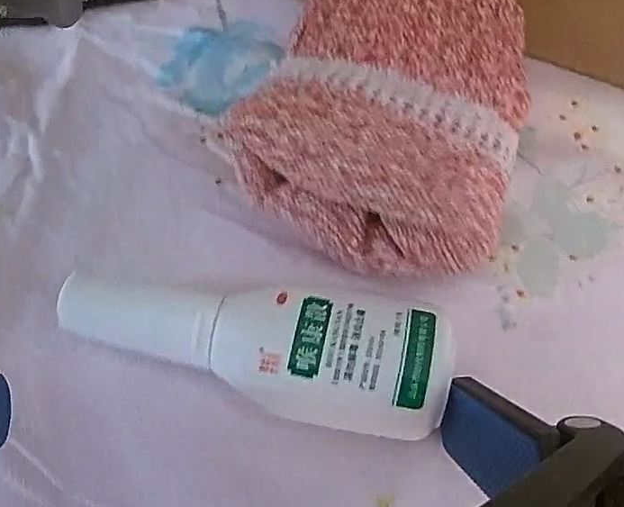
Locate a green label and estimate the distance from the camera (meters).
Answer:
[311,338], 0.146 meters

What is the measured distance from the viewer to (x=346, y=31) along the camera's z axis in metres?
0.157

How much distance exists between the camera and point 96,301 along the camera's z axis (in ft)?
0.527

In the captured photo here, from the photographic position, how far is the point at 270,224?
0.174m

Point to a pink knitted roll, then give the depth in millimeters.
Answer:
(385, 166), 145 millimeters

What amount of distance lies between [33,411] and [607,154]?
0.173m

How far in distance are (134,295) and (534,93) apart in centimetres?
12.8

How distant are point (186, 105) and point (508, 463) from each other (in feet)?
0.437

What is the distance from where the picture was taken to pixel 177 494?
148mm

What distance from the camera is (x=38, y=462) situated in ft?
0.490

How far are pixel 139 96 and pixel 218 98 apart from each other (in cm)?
2.4

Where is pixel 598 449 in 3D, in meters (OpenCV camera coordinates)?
(0.041, 0.027, 0.086)

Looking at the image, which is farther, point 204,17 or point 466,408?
point 204,17

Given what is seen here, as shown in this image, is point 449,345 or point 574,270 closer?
point 449,345

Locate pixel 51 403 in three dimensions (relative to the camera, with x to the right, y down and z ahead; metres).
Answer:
(-0.064, 0.038, 0.155)

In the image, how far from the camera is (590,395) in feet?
0.517

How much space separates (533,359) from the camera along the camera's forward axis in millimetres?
161

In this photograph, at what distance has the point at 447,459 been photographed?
15.2 cm
